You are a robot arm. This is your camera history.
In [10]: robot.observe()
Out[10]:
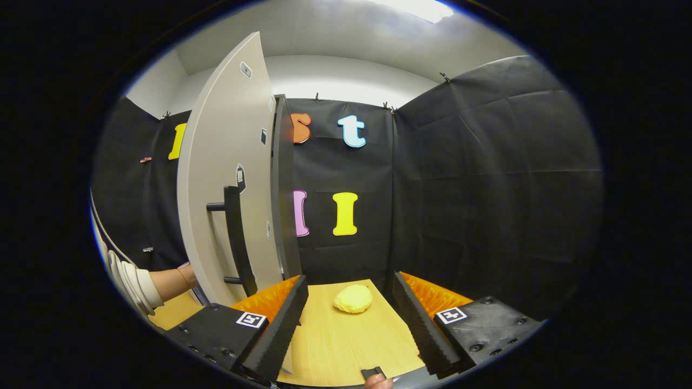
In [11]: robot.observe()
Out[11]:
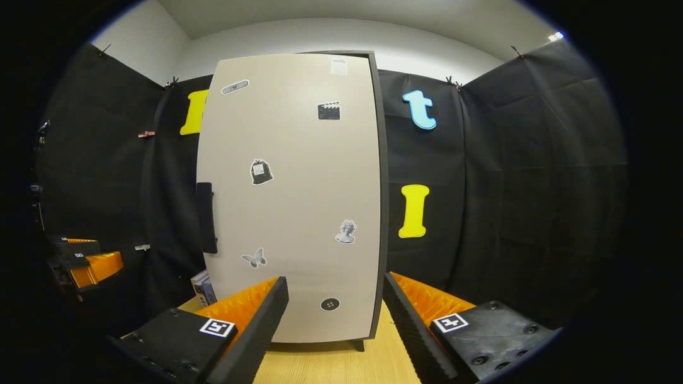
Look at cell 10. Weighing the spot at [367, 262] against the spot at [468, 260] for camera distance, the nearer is the spot at [468, 260].
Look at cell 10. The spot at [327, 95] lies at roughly 39.5 in from the camera.
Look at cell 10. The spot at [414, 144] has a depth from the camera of 35.9 in.
